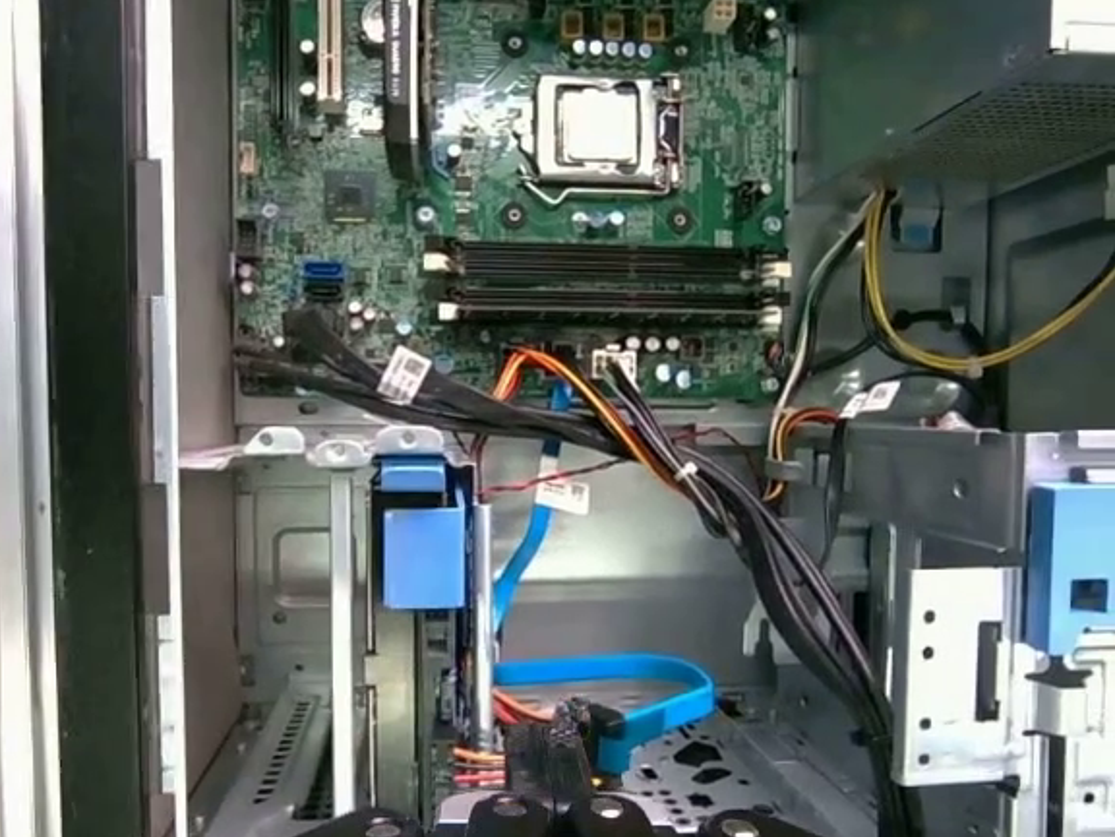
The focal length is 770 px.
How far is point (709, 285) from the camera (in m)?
0.341
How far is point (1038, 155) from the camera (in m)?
0.292
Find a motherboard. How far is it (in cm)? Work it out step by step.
Position in the image: (486, 169)
Edges: (237, 191), (784, 191)
Size in pixels = 784 − 237 = 547 px
Real size ≈ 24.2 cm
Depth = focal length × real size / size in pixels = 770 × 24.2 / 547 = 34.1 cm
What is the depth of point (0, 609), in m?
0.343
